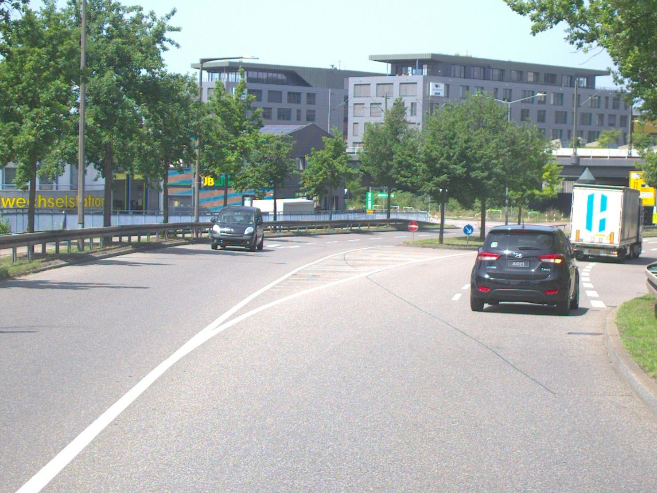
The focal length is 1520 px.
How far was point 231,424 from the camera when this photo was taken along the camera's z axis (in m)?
11.3

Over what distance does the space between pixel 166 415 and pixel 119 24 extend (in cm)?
4294

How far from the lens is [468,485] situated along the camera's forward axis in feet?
29.1

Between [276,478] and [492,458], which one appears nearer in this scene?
[276,478]

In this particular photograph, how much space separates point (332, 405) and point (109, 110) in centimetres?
4014

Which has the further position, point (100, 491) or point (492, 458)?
point (492, 458)

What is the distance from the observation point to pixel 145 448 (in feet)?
32.9

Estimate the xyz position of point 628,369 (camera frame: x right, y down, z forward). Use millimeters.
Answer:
(3293, 1334, 16689)

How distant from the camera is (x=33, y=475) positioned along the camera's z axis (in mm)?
8919

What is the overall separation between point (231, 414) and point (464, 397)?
8.53 ft

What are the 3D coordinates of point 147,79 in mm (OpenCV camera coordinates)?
(-6273, -5761, 52583)

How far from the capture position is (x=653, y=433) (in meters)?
11.5

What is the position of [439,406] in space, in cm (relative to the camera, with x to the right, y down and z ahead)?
(93, 134, 1275)

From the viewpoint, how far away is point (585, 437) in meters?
11.2

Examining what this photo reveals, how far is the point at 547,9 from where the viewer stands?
28.4 metres

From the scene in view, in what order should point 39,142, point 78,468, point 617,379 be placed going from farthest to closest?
1. point 39,142
2. point 617,379
3. point 78,468

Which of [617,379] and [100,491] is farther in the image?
[617,379]

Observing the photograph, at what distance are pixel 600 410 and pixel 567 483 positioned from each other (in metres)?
3.88

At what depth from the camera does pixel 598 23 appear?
28.5m

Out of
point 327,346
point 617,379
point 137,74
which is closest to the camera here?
point 617,379

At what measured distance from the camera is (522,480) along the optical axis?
9.15 meters

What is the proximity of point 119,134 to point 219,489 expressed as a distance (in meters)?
43.3

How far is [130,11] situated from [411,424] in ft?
145
